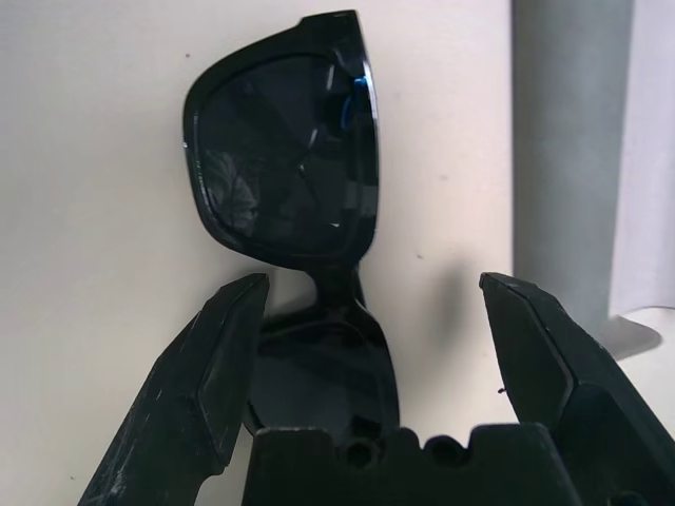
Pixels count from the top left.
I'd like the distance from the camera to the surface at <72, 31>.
around 10 centimeters
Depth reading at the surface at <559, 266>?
around 15 centimeters
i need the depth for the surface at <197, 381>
around 8 centimeters
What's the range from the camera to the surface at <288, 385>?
around 14 centimeters
